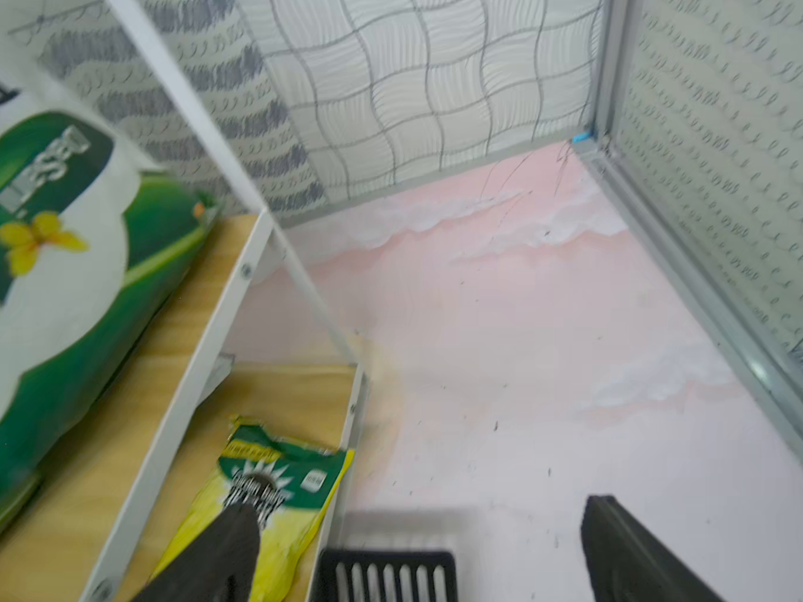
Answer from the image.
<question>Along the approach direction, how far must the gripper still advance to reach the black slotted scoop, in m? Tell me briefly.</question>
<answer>The black slotted scoop: 0.093 m.</answer>
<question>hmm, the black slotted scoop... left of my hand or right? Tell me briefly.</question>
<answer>Left, no doubt.</answer>
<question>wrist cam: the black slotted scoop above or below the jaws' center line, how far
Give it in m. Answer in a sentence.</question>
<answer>Jog 0.206 m down.</answer>
